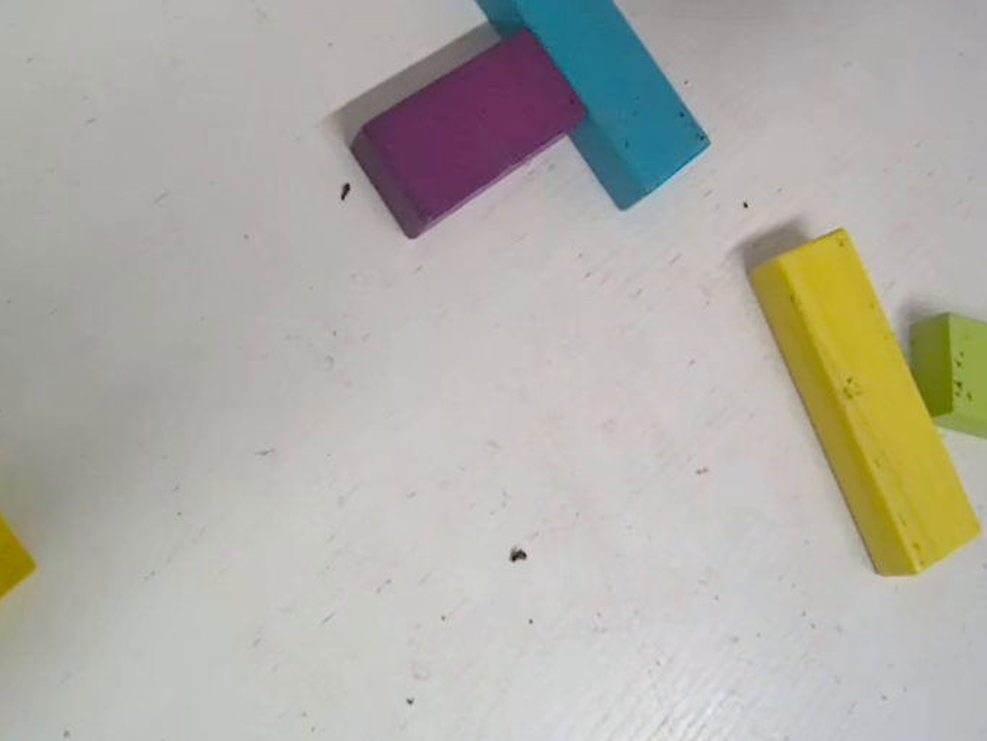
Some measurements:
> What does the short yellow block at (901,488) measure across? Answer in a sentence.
For the short yellow block at (901,488), the width is 0.032 m.
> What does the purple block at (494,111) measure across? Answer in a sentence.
For the purple block at (494,111), the width is 0.029 m.
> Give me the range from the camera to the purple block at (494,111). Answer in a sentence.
The distance between the camera and the purple block at (494,111) comes out to 0.260 m.
